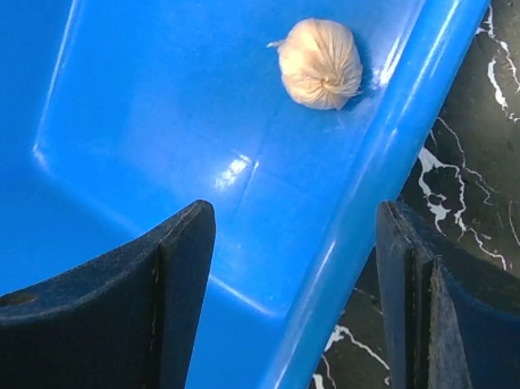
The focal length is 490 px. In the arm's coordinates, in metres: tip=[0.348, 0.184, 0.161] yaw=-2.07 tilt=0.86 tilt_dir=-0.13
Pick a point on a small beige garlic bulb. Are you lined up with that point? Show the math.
Small beige garlic bulb: at (318, 50)
Where the gripper would land if it went straight down: (398, 163)
Offset right in the image ≈ -0.032 m
Offset up in the image ≈ 0.060 m
Image right, in the arm's axes = (cos(yaw), sin(yaw)) = (cos(-2.07), sin(-2.07)) = (-0.479, -0.878)
Image up, in the arm's axes = (-sin(yaw), cos(yaw)) = (0.878, -0.479)
Move = offset right * image right + offset up * image up = -0.032 * (-0.479, -0.878) + 0.060 * (0.878, -0.479) = (0.068, -0.001) m
Target = tip + move = (0.348, 0.184) + (0.068, -0.001) = (0.416, 0.183) m
Length of the move = sqrt(0.068^2 + (-0.001)^2) = 0.068 m
Lined up (within 0.02 m)? 0.068 >= 0.02, so no
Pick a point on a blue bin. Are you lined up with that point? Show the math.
Blue bin: at (67, 7)
Where the gripper would land if it went straight down: (398, 163)
Offset right in the image ≈ -0.234 m
Offset up in the image ≈ 0.104 m
Image right, in the arm's axes = (cos(yaw), sin(yaw)) = (cos(-2.07), sin(-2.07)) = (-0.479, -0.878)
Image up, in the arm's axes = (-sin(yaw), cos(yaw)) = (0.878, -0.479)
Move = offset right * image right + offset up * image up = -0.234 * (-0.479, -0.878) + 0.104 * (0.878, -0.479) = (0.203, 0.156) m
Target = tip + move = (0.348, 0.184) + (0.203, 0.156) = (0.551, 0.340) m
Length of the move = sqrt(0.203^2 + 0.156^2) = 0.256 m
Lined up (within 0.02 m)? 0.256 >= 0.02, so no
